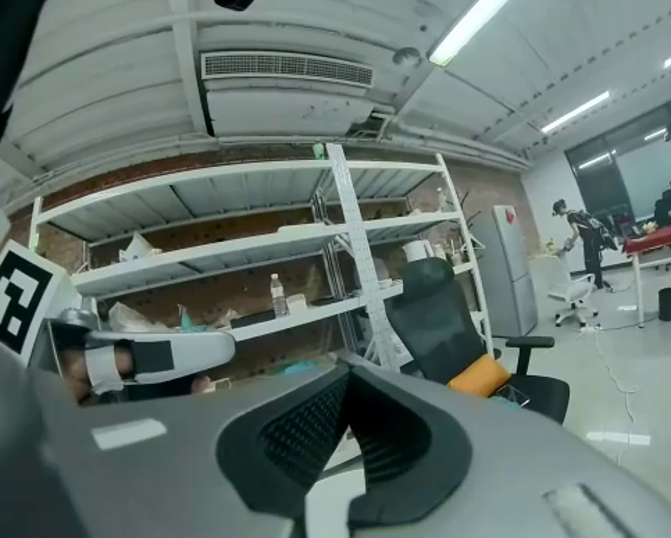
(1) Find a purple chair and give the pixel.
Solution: not in frame
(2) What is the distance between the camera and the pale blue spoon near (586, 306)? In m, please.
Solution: not in this picture
(3) Can you see the office chair? True or false?
Solution: true
(4) The surface at (373, 246) and the surface at (238, 296): distance? In m, please.
Solution: roughly 1.22 metres
